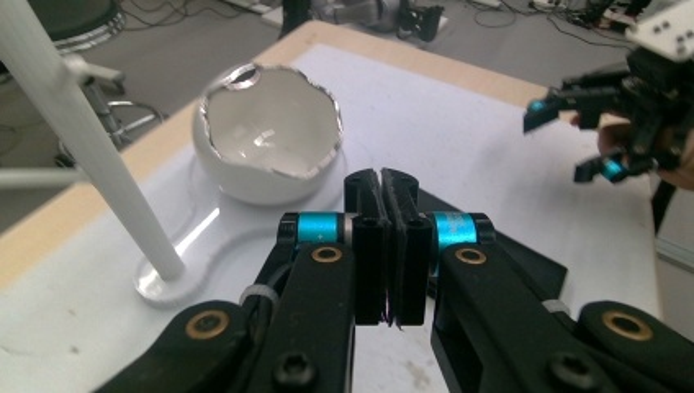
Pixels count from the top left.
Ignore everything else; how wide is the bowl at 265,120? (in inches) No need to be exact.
Around 5in across.
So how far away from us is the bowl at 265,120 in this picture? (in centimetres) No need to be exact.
Roughly 35cm.
